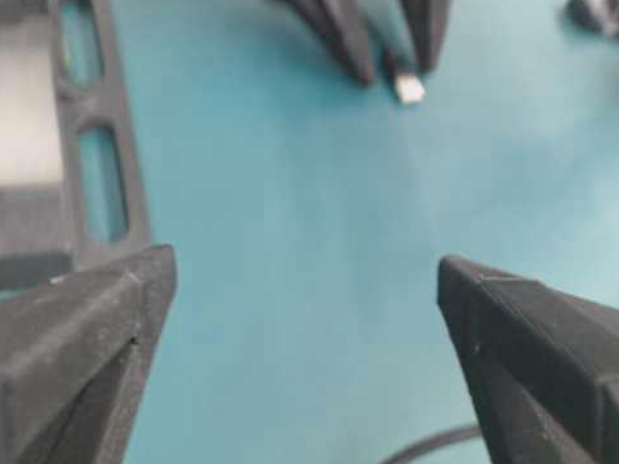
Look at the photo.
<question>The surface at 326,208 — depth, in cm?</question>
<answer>About 39.4 centimetres</answer>
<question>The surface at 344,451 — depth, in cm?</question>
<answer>About 32.5 centimetres</answer>
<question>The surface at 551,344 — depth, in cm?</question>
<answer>About 11.1 centimetres</answer>
